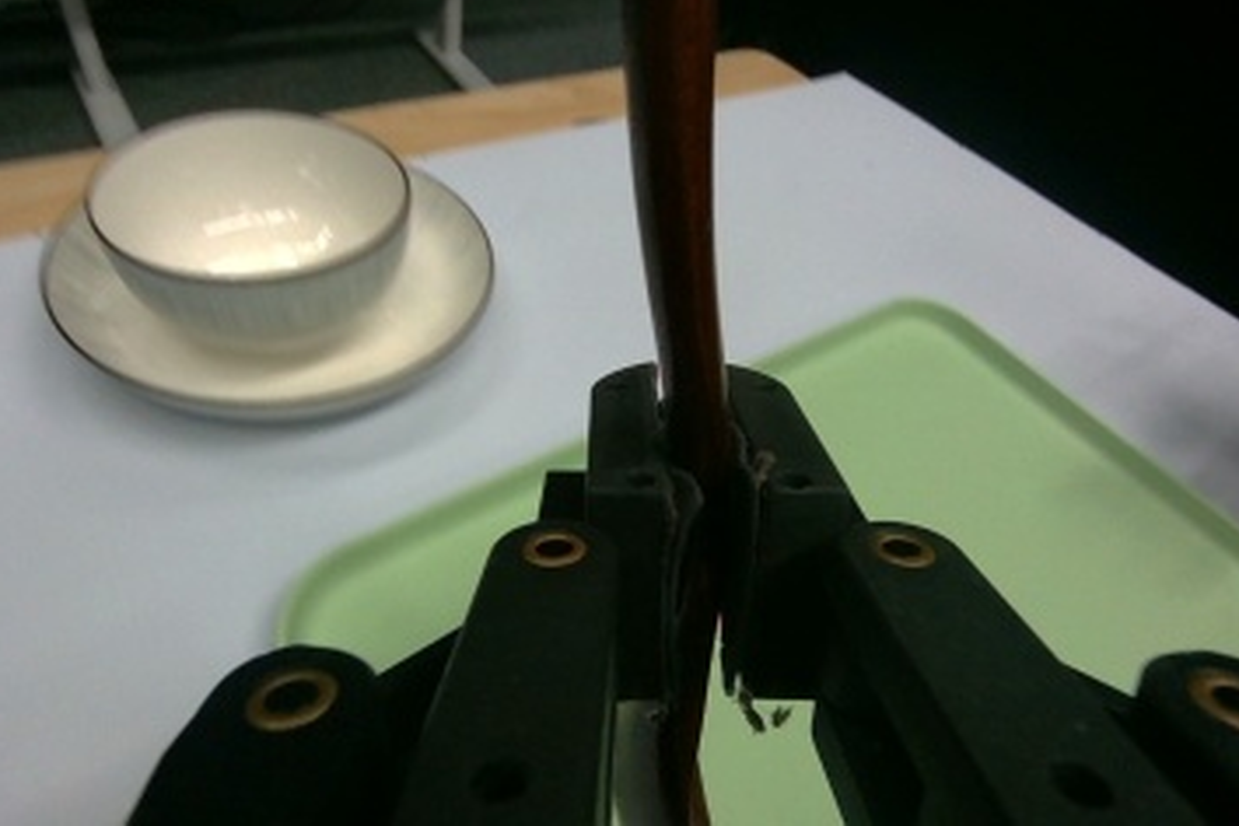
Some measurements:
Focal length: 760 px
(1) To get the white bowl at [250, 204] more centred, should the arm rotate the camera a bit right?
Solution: no
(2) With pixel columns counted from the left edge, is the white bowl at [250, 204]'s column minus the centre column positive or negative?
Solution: negative
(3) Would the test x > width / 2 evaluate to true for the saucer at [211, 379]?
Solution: no
